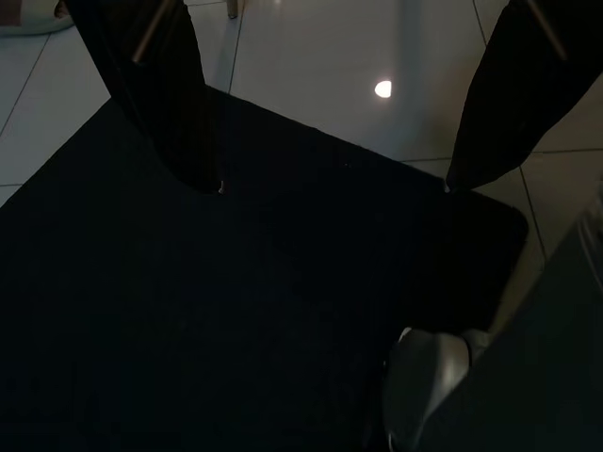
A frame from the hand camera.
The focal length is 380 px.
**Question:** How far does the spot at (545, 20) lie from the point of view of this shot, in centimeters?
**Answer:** 7.2

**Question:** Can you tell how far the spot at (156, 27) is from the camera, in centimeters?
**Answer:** 6.8

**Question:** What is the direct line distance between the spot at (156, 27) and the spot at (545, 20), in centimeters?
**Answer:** 7.1

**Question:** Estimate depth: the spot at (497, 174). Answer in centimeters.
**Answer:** 9.8

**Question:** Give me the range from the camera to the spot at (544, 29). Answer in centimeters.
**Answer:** 7.1

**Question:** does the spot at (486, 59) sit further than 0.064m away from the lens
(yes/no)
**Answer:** yes

